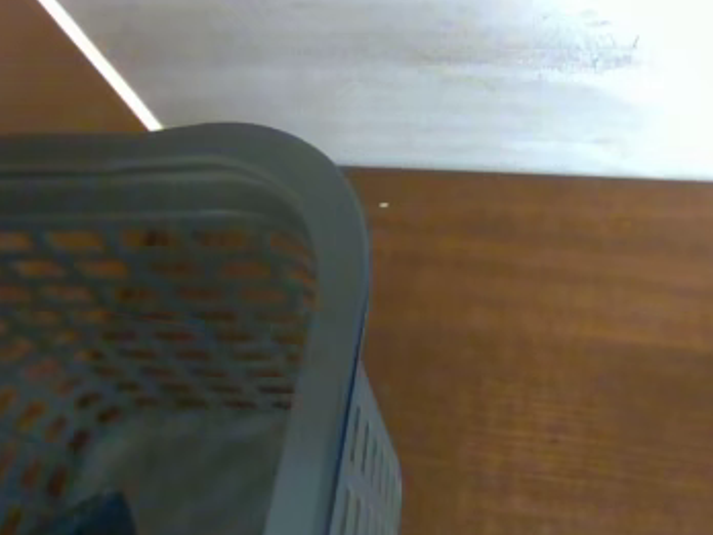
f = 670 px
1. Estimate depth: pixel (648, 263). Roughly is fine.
Somewhere near 49 centimeters.
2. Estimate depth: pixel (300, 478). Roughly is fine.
Somewhere near 20 centimeters.
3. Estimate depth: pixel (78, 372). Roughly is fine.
Somewhere near 48 centimeters.
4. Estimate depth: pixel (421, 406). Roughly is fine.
Somewhere near 49 centimeters.
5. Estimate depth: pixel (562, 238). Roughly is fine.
Somewhere near 52 centimeters.
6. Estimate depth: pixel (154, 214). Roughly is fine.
Somewhere near 31 centimeters.
